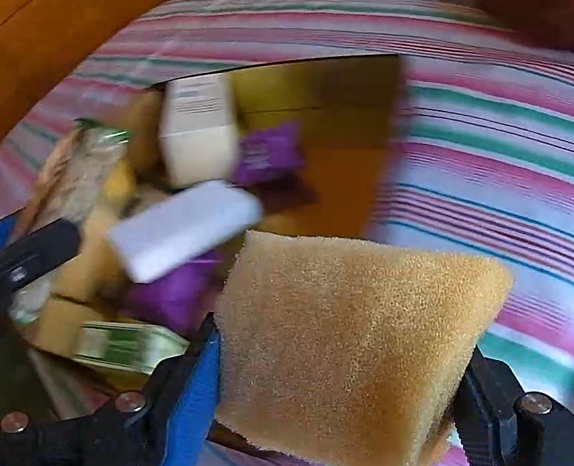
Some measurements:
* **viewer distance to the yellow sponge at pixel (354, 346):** 92mm
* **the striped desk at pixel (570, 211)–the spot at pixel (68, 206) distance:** 285mm
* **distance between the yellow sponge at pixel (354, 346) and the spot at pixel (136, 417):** 51mm
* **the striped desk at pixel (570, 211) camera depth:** 216mm
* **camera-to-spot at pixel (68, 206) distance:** 182mm
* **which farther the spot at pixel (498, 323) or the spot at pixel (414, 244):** the spot at pixel (414, 244)
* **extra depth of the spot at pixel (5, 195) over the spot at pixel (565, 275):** 303mm
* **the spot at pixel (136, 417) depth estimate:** 76mm
